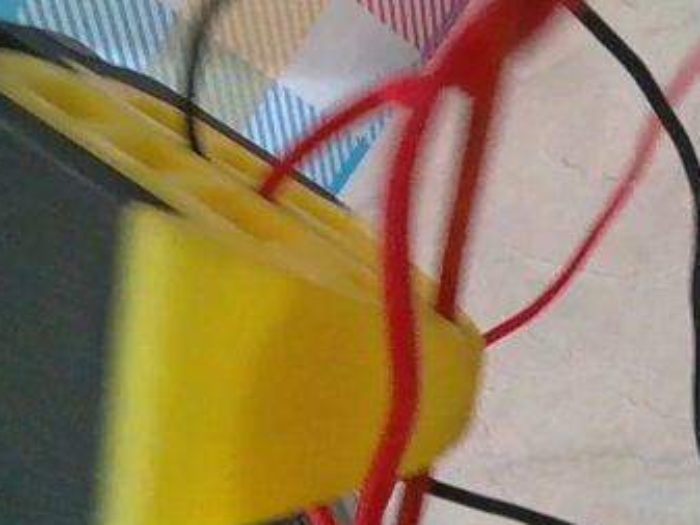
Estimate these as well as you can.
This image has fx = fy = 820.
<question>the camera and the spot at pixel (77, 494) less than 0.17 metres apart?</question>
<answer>yes</answer>
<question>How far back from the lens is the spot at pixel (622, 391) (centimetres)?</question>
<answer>about 32.4 centimetres</answer>
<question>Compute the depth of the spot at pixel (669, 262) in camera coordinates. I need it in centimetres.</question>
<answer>about 33.5 centimetres</answer>
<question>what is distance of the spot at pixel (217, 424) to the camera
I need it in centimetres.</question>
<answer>about 7.8 centimetres</answer>
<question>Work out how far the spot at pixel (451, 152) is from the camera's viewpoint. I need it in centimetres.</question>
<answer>about 53.3 centimetres</answer>
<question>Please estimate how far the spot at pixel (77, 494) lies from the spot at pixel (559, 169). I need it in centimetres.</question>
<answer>about 38.4 centimetres</answer>
